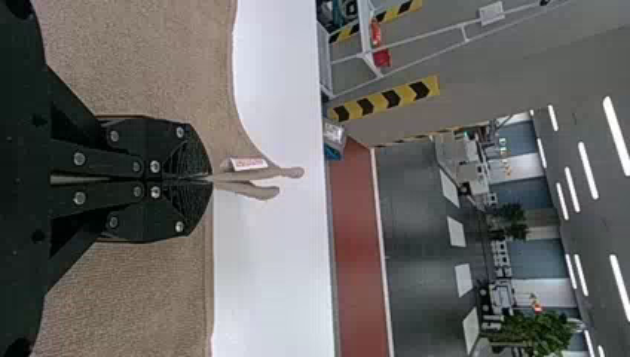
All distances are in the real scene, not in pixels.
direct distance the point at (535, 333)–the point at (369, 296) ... 6.81 metres
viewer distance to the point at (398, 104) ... 2.19 metres
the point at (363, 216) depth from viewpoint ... 2.82 metres
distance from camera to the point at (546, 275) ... 11.59 metres
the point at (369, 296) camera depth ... 2.66 metres
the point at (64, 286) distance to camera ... 0.20 metres
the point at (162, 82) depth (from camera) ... 0.28 metres
